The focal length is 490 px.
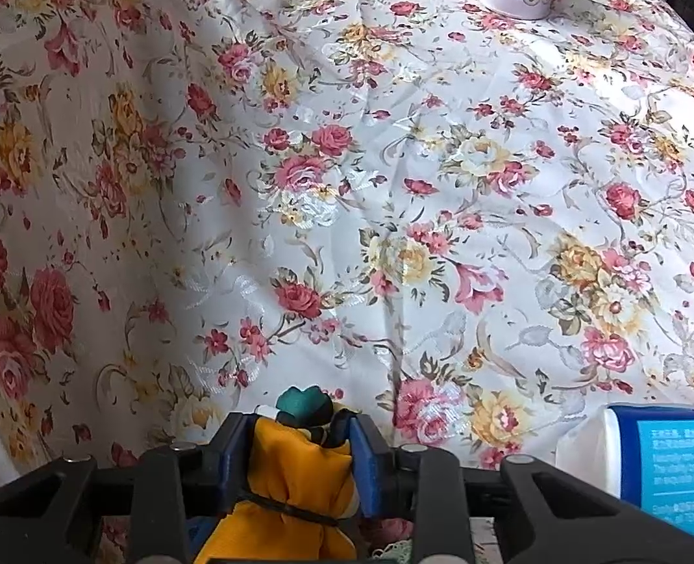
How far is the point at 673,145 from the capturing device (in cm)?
24.7

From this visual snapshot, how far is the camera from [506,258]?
0.707ft

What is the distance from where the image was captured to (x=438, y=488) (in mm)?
83

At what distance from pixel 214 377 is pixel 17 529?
142 mm

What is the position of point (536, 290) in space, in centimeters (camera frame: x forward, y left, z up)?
(20.6, -8.5, -0.3)

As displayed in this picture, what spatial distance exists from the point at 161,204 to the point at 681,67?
38.7 cm

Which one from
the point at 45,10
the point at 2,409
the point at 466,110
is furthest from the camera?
the point at 466,110

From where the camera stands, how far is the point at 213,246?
217 mm

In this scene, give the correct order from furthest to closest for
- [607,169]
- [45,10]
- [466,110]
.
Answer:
1. [466,110]
2. [607,169]
3. [45,10]

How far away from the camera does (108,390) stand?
0.170 meters

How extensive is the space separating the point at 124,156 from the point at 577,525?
22.4 centimetres

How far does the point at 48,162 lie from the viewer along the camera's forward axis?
15.2 centimetres

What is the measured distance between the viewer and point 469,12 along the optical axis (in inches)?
12.89

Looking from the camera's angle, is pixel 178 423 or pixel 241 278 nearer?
pixel 178 423

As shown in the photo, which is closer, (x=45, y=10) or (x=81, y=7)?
(x=45, y=10)

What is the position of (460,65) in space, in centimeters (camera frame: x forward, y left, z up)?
(29.0, -7.6, 14.2)

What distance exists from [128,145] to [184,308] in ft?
0.279

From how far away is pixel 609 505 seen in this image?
0.240 feet

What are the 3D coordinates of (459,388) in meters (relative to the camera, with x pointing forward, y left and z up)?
(0.186, -0.045, -0.042)

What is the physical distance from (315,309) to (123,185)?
106mm

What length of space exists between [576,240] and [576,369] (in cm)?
6.6

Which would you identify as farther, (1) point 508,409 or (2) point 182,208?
(2) point 182,208

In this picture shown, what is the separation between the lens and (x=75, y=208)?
16.7 cm
